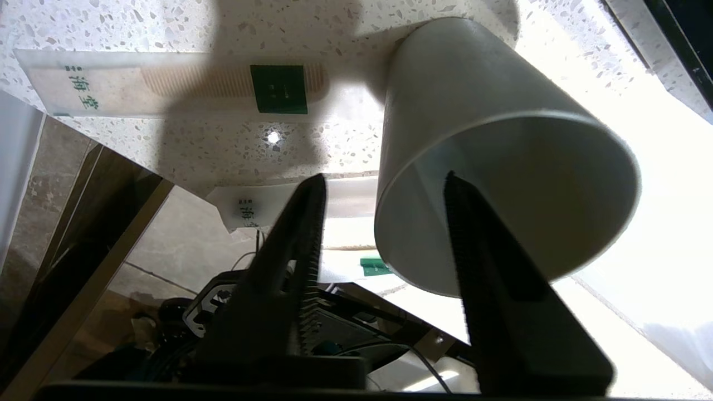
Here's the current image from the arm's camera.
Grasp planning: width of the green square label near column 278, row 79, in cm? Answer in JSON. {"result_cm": 2.8}
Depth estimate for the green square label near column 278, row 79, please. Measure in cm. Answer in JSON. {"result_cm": 19.8}
